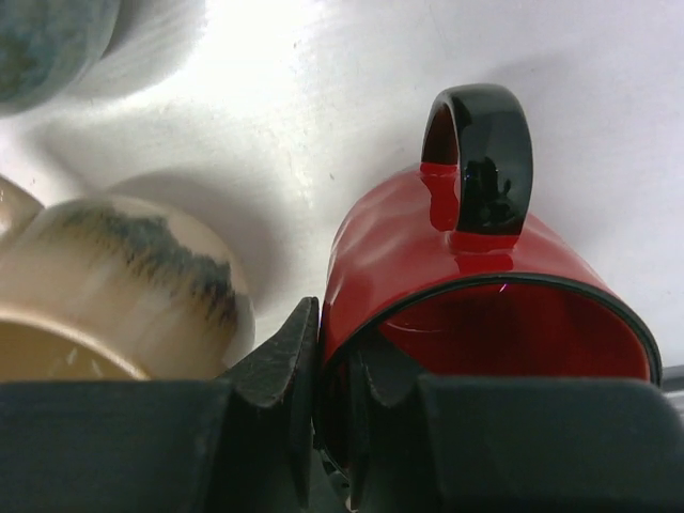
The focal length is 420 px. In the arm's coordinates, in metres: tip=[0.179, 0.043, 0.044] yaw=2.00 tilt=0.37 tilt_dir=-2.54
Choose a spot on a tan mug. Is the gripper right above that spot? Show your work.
Tan mug: pixel (122, 289)
Where the gripper would land: (339, 248)
Gap right in the picture: about -0.057 m
Gap up in the picture: about 0.023 m (as if seen from straight overhead; perspective puts the point's pixel below the landing spot)
Picture right, in the arm's axes = (cos(yaw), sin(yaw)) = (cos(2.00), sin(2.00)) = (-0.416, 0.909)
Picture up, in the arm's axes = (-sin(yaw), cos(yaw)) = (-0.909, -0.416)
Move = gap right * picture right + gap up * picture up = -0.057 * (-0.416, 0.909) + 0.023 * (-0.909, -0.416) = (0.003, -0.061) m
Goal = tip + move = (0.179, 0.043) + (0.003, -0.061) = (0.182, -0.018) m
Distance to move = sqrt(0.003^2 + (-0.061)^2) = 0.061 m
Lined up (within 0.02 m)? 0.061 >= 0.02, so no
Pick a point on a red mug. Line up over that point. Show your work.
Red mug: pixel (445, 267)
Where the gripper would land: (339, 248)
Gap right in the picture: about 0.030 m
Gap up in the picture: about 0.039 m (as if seen from straight overhead; perspective puts the point's pixel below the landing spot)
Picture right, in the arm's axes = (cos(yaw), sin(yaw)) = (cos(2.00), sin(2.00)) = (-0.416, 0.909)
Picture up, in the arm's axes = (-sin(yaw), cos(yaw)) = (-0.909, -0.416)
Move = gap right * picture right + gap up * picture up = 0.030 * (-0.416, 0.909) + 0.039 * (-0.909, -0.416) = (-0.048, 0.011) m
Goal = tip + move = (0.179, 0.043) + (-0.048, 0.011) = (0.131, 0.054) m
Distance to move = sqrt((-0.048)^2 + 0.011^2) = 0.049 m
Lined up already (within 0.02 m)? 0.049 >= 0.02, so no
